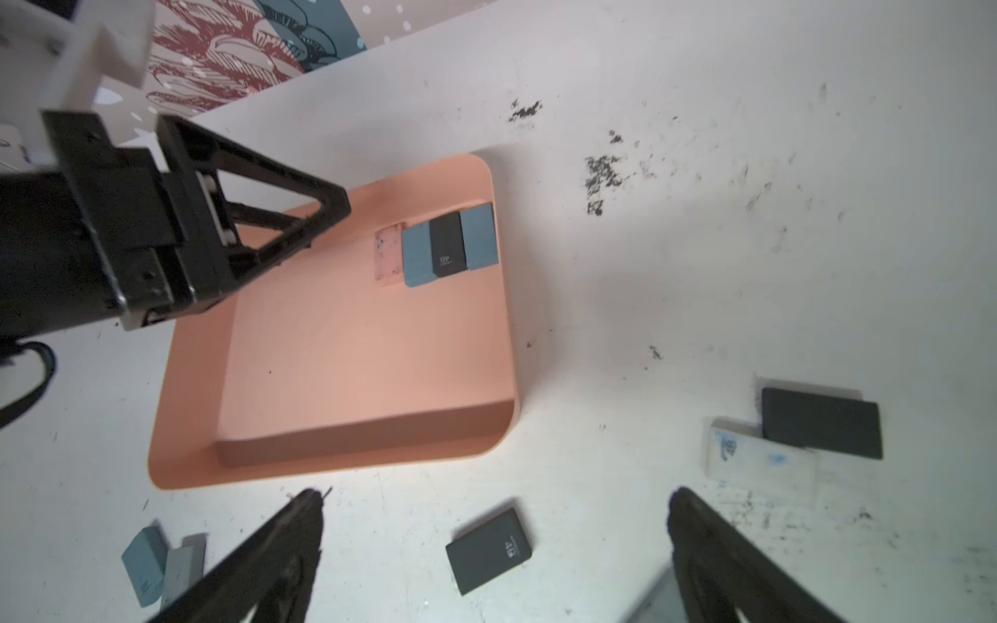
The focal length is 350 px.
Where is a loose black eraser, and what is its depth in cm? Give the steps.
Pixel: (487, 550)
Edges: (453, 570), (524, 531)
Size in pixels = sqrt((524 - 453)**2 + (570 - 531)**2) = 81 px
Physical size ~ 4.7 cm
Depth = focal length * physical size / size in pixels = 350 * 4.7 / 81 = 20.3 cm
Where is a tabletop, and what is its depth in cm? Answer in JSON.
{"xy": [701, 269], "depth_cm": 21.8}
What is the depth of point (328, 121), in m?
0.365
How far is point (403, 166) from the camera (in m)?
0.315
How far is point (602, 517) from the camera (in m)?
0.195
